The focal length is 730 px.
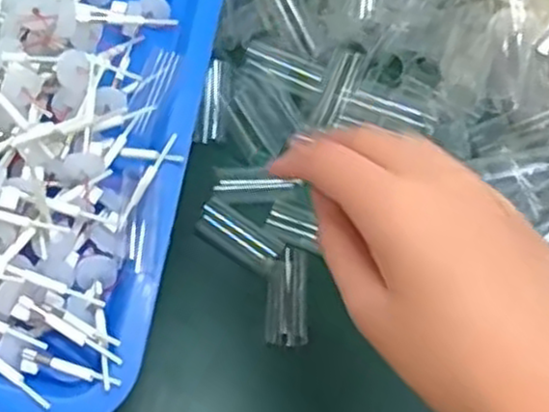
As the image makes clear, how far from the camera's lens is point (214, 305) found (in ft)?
1.353

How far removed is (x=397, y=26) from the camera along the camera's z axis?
48.6cm

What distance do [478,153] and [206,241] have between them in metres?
0.159

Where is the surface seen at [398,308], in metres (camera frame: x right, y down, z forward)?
(0.038, 0.033, 0.254)

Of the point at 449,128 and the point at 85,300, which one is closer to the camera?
the point at 85,300

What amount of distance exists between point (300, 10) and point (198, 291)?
19.8 cm

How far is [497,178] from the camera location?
437mm

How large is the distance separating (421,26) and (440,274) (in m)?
0.275

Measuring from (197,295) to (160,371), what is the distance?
0.048 metres

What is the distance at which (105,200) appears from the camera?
0.375 metres

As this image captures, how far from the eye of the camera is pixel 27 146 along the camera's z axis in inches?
13.42

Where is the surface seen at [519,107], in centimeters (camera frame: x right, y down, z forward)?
(13.5, -5.7, 45.3)

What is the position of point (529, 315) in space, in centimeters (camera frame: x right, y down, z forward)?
(7.2, 3.1, 23.9)

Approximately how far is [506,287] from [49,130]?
21.4cm

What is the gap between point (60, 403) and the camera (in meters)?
0.321

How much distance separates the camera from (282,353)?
409 mm

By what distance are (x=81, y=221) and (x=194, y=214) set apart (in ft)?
0.252

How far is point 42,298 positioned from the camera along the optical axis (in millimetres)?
349

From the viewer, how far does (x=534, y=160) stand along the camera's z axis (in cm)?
44.0
